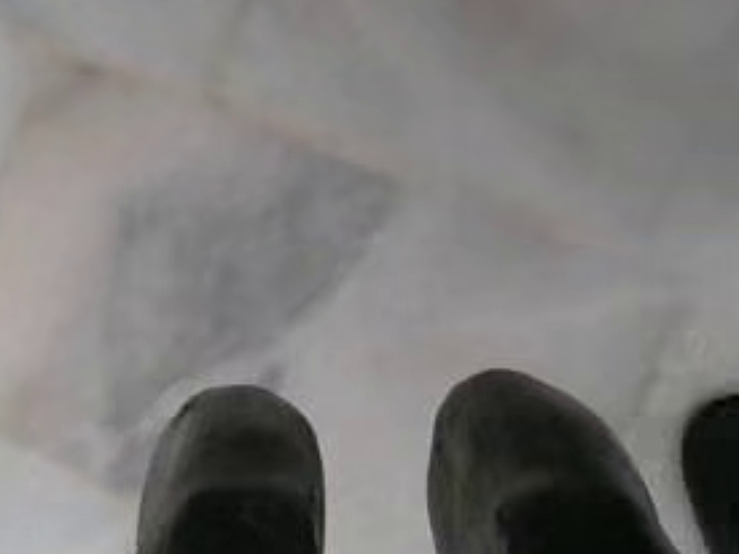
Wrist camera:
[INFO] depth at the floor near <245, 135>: 0.702 m.
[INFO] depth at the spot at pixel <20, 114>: 0.737 m.
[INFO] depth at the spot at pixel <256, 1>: 0.706 m.
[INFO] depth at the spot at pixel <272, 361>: 0.692 m.
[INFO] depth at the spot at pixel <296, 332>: 0.690 m.
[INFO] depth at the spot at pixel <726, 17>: 0.653 m.
